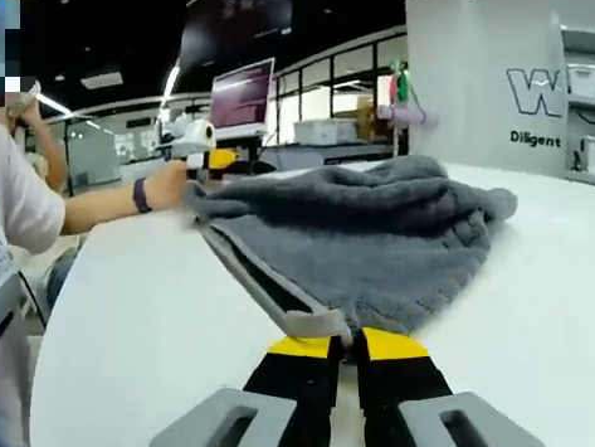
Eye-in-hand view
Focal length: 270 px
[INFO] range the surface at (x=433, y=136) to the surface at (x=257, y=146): 218.1 centimeters.
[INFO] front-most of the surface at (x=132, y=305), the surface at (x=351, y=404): The surface at (x=351, y=404).
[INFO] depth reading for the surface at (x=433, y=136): 238.0 centimeters.
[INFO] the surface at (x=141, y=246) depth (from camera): 29.5 centimeters.
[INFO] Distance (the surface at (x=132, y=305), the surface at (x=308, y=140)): 243.8 centimeters.
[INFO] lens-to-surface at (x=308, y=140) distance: 244.8 centimeters.
